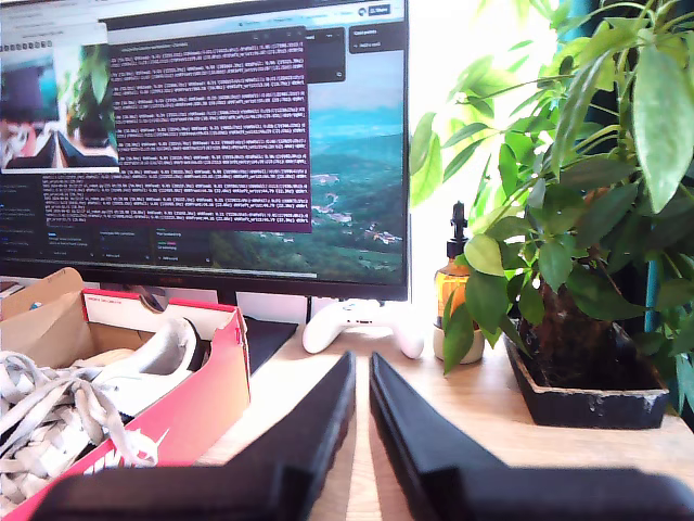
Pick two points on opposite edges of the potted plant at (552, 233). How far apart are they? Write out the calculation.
Real span ≈ 36.4 cm
Edges: (552, 61), (552, 423)
Span in pixels = 423 − 61 = 362 px
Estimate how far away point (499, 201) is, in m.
0.582
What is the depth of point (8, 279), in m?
0.798
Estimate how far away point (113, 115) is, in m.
0.556
